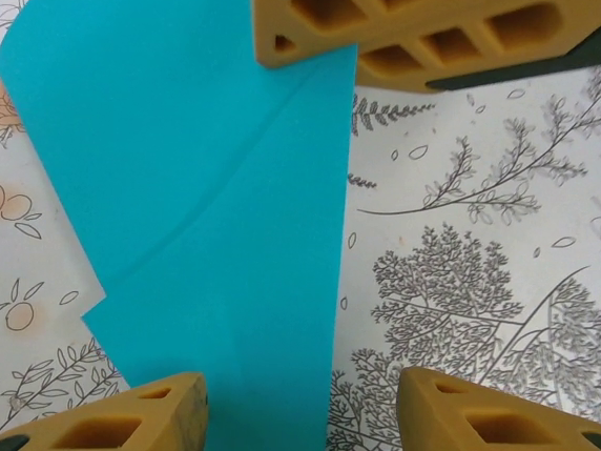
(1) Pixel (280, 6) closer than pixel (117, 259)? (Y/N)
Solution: Y.
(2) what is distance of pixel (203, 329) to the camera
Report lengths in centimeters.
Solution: 11.2 centimetres.
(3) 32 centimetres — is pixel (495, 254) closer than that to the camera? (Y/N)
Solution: Y.
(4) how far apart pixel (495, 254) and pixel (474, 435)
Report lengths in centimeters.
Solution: 9.1 centimetres.
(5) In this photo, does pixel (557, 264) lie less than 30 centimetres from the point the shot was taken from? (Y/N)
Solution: Y.
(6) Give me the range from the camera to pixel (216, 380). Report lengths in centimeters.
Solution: 11.0 centimetres.
